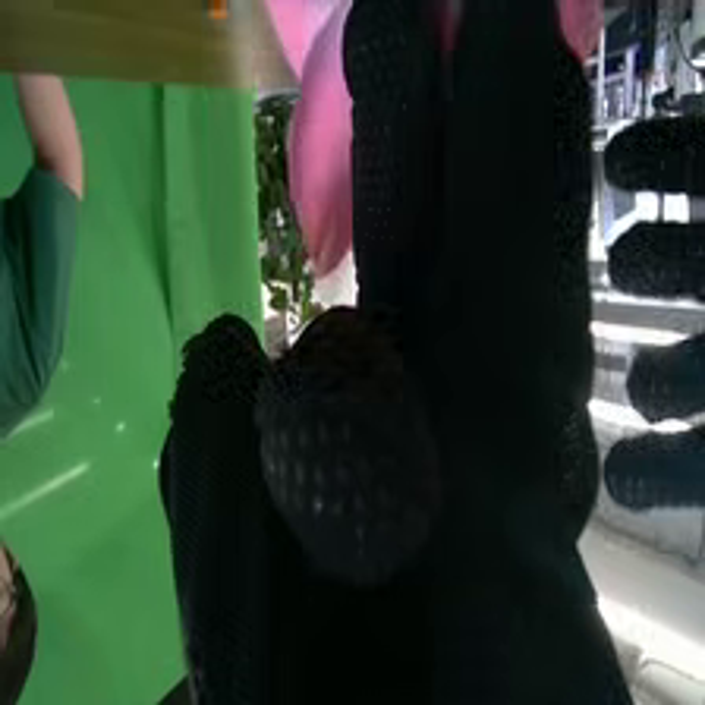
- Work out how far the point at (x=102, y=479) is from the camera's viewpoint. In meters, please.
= 1.052
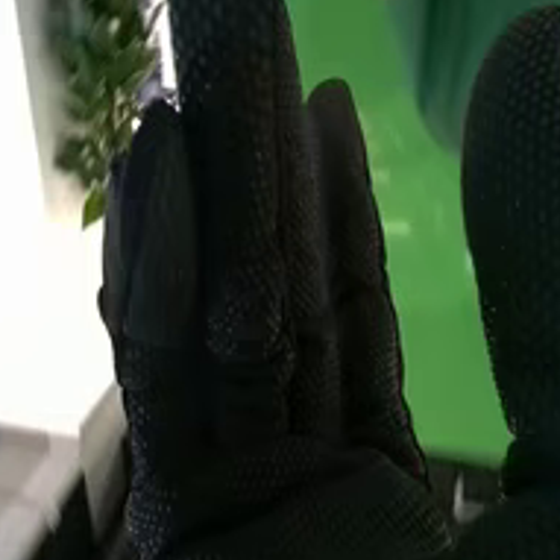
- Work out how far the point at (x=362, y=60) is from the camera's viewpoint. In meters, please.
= 1.049
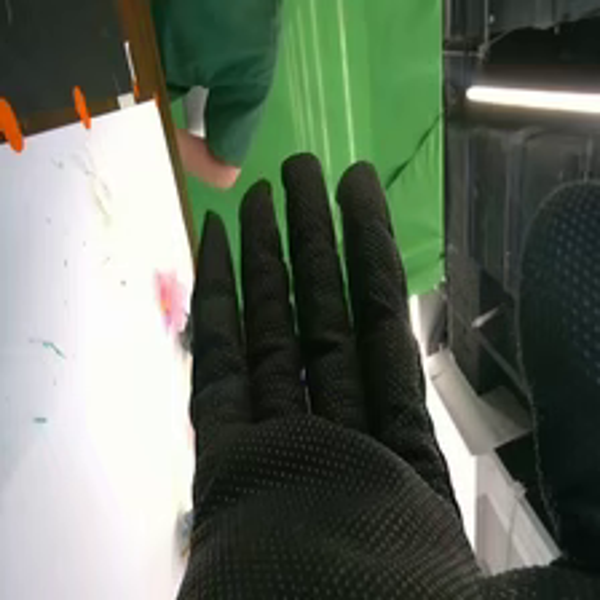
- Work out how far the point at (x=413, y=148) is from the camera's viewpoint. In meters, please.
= 1.406
